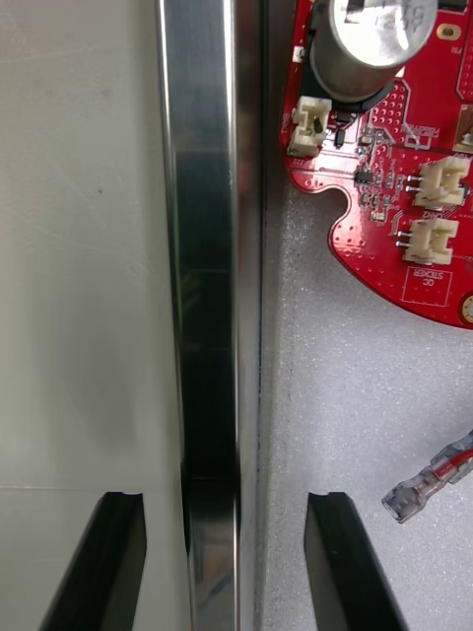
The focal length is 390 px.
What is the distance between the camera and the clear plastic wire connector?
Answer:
Somewhere near 10.0 cm.
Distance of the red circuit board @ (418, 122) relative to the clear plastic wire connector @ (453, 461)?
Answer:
Close to 8.3 cm.
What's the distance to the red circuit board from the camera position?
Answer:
Roughly 7.3 cm from the viewpoint.
